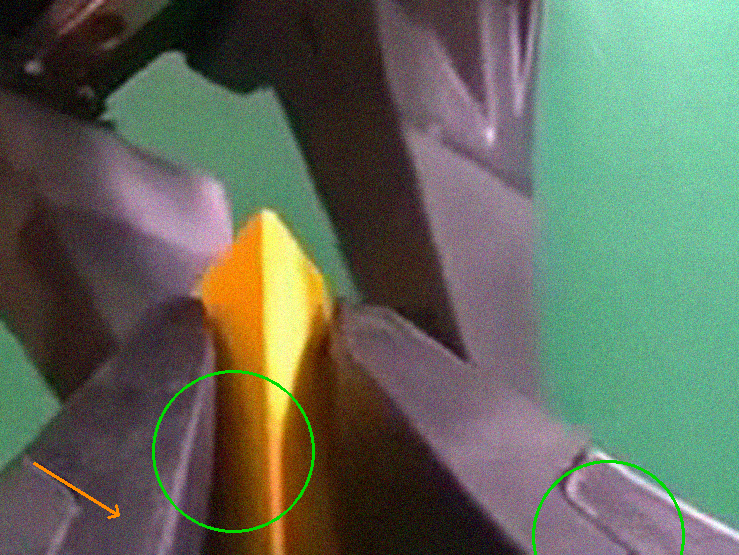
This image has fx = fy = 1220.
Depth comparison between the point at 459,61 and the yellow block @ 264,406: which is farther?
the point at 459,61
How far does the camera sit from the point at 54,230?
about 137 mm
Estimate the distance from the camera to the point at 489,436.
about 82 mm
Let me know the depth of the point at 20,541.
about 65 mm
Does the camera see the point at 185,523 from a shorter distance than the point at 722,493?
yep
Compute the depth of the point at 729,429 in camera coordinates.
about 270 mm
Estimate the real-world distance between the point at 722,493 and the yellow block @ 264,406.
about 183 mm
